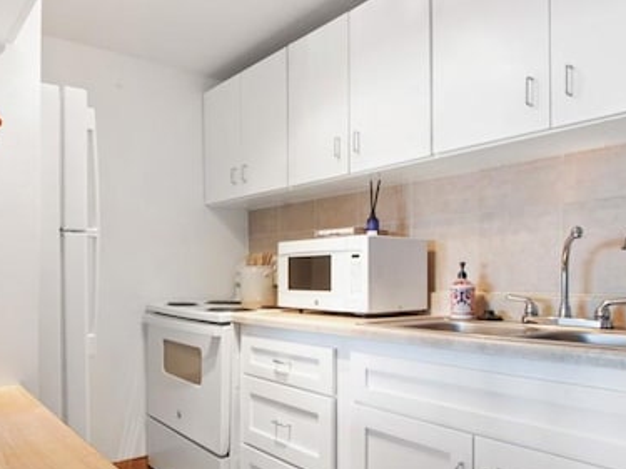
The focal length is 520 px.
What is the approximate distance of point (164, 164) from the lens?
304cm

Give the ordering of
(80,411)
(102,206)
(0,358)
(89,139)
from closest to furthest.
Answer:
(0,358), (80,411), (89,139), (102,206)

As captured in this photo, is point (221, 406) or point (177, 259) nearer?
point (221, 406)

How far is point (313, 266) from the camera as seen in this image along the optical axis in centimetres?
231

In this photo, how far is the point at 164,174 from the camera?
304 cm

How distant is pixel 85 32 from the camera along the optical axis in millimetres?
2648

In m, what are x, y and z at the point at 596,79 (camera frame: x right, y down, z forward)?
(0.76, -0.42, 1.56)

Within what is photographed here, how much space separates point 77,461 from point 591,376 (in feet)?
3.66

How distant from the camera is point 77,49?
2.77 m

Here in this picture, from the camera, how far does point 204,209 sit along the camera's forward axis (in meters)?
3.18

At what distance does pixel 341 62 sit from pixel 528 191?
3.01 feet

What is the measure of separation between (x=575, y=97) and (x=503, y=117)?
0.68ft

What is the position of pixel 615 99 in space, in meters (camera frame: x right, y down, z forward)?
(0.79, -0.35, 1.53)

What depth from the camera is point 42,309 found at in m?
1.71

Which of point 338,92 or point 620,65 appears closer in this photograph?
point 620,65

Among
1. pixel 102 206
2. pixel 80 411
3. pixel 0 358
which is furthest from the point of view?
pixel 102 206

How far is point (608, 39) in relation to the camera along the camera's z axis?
60.8 inches

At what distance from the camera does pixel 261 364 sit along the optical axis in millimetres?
2167

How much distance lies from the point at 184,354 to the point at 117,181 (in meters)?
1.06

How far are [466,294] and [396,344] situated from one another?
559mm

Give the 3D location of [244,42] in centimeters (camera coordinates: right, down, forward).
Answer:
(-38, -102, 286)

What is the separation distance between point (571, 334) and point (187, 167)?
2230mm

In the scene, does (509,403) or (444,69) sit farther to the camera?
(444,69)
